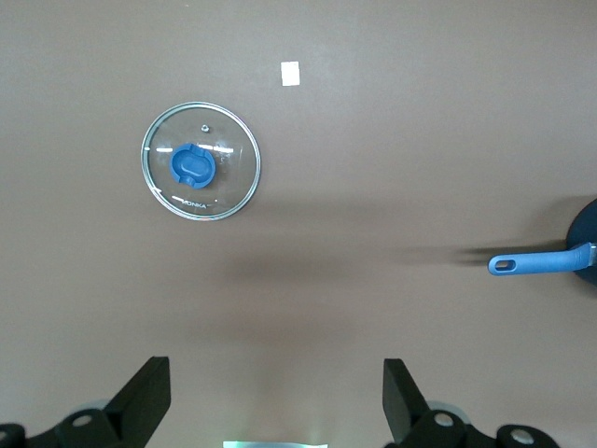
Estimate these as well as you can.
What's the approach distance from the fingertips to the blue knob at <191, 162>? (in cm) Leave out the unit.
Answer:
32.9
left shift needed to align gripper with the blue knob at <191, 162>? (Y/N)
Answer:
Y
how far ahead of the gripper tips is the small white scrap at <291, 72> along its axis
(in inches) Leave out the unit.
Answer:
14.1
